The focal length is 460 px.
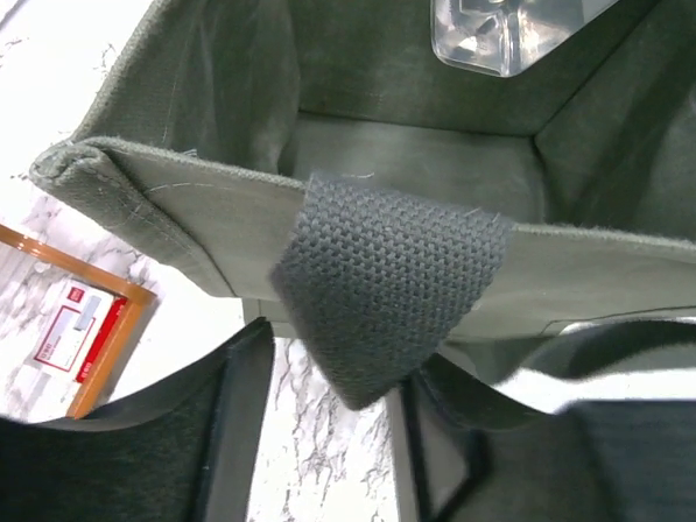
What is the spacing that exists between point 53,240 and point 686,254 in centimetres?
41.5

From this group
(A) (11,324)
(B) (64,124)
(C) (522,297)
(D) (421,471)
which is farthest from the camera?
(B) (64,124)

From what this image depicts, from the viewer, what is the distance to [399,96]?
1.230ft

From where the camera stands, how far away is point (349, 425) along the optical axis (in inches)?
14.03

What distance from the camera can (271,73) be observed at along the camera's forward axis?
0.282 m

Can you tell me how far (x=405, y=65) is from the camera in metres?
0.341

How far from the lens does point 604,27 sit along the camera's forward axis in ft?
0.930

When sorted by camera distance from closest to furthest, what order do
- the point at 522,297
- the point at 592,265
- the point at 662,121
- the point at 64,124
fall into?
1. the point at 592,265
2. the point at 522,297
3. the point at 662,121
4. the point at 64,124

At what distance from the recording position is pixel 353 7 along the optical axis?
297 millimetres

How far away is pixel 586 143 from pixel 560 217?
0.066m

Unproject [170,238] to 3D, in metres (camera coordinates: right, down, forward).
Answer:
(-0.047, -0.006, 0.122)

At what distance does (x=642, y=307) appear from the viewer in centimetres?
14.3

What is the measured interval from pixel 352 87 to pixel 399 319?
1.056 ft

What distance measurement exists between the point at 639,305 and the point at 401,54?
256 millimetres

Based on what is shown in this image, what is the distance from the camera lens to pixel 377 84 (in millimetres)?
362

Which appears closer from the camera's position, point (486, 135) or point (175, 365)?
point (175, 365)

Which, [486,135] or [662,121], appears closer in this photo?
[662,121]

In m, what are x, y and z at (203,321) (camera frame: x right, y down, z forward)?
(-0.116, 0.048, 0.365)

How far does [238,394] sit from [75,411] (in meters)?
0.282

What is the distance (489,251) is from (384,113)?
0.346m

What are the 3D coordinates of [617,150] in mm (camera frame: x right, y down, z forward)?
(172, -70, 290)

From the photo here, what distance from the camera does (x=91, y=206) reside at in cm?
9.6

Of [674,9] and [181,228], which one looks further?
[674,9]
